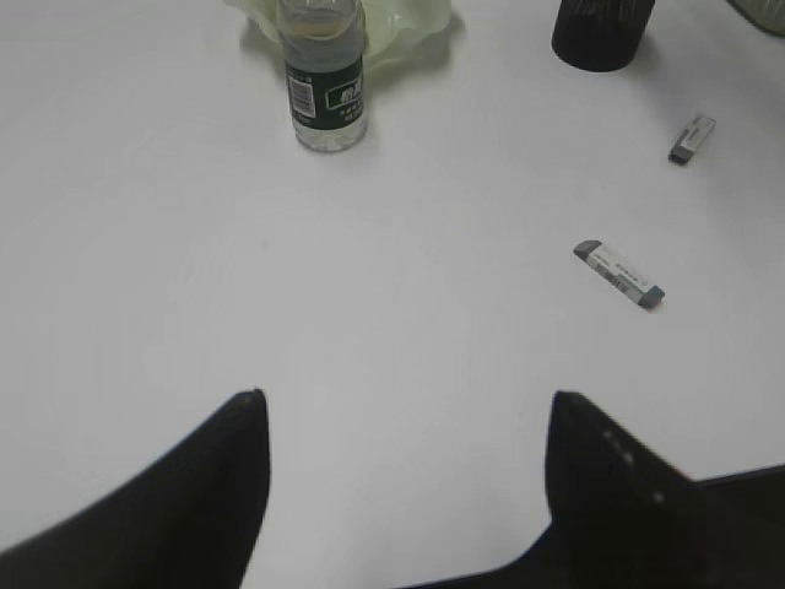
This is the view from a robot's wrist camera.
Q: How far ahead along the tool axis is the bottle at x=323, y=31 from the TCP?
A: 13.3 inches in the pointing direction.
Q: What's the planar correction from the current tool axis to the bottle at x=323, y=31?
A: It's 2.0 inches left and 3.2 inches up.
